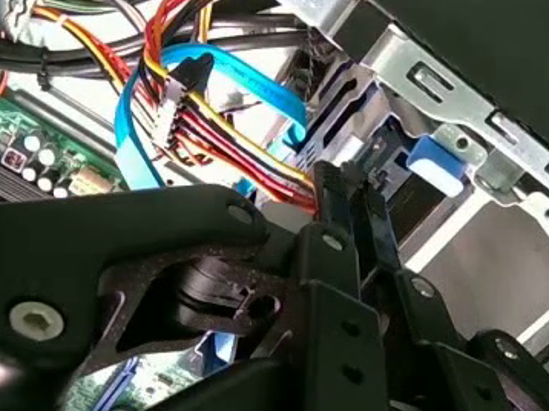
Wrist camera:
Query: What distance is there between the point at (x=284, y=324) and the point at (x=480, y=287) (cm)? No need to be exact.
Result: 18 cm
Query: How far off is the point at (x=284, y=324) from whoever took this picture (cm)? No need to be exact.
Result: 10 cm
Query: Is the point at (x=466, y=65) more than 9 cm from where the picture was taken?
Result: yes
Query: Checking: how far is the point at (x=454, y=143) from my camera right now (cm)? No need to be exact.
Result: 17 cm
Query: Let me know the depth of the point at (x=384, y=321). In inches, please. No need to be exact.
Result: 5 in
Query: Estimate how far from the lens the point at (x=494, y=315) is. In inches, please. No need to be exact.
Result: 9 in
